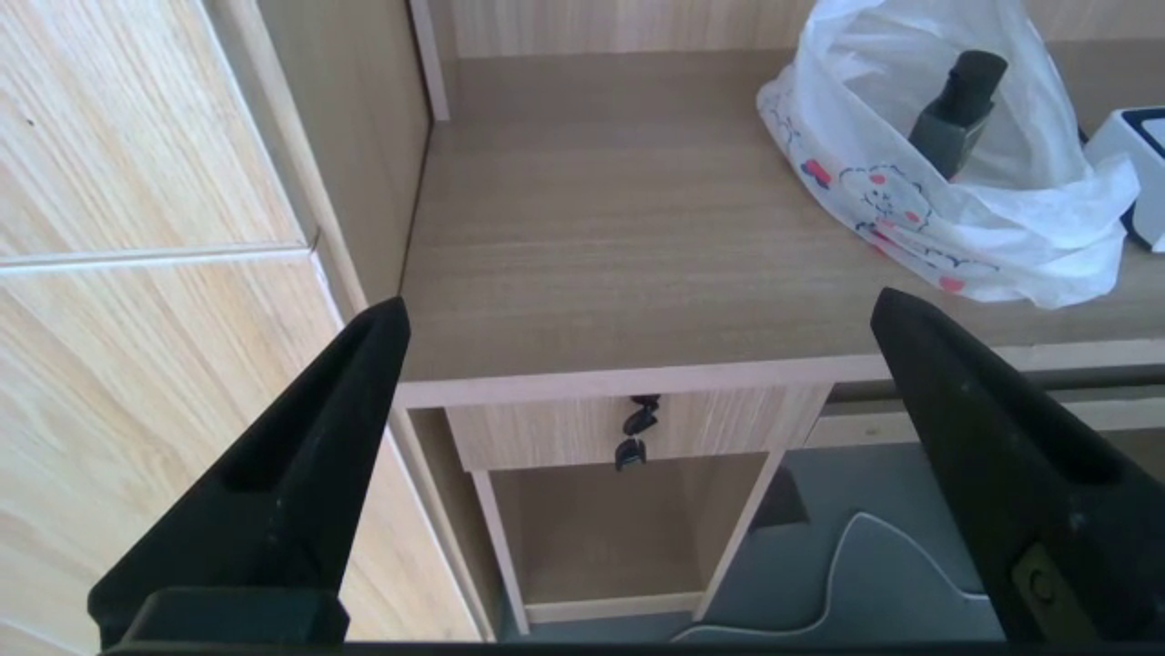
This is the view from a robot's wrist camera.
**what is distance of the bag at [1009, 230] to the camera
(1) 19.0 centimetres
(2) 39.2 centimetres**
(2) 39.2 centimetres

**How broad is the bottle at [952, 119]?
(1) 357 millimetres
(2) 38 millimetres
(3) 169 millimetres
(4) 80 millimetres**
(2) 38 millimetres

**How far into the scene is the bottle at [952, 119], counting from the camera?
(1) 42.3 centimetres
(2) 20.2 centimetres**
(1) 42.3 centimetres

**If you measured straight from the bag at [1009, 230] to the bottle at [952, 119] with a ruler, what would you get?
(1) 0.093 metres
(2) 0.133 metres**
(1) 0.093 metres

